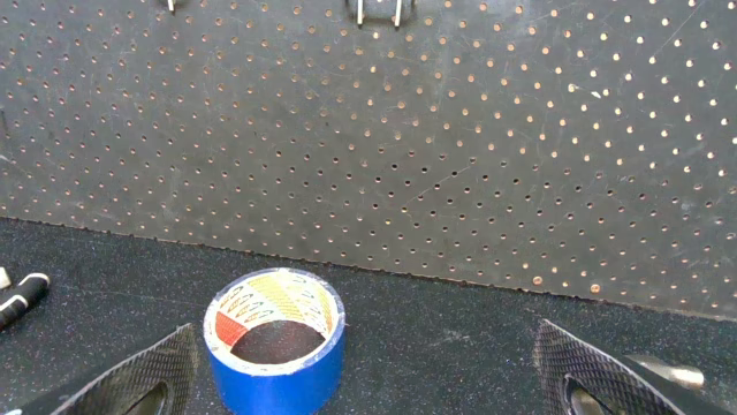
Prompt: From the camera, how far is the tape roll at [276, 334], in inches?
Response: 11.6 in

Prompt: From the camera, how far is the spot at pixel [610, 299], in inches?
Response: 13.4 in

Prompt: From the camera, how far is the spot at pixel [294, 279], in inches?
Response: 11.1 in

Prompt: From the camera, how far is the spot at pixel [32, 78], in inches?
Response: 13.4 in

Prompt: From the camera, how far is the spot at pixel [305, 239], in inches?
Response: 14.3 in

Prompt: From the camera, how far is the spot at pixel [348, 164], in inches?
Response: 12.9 in

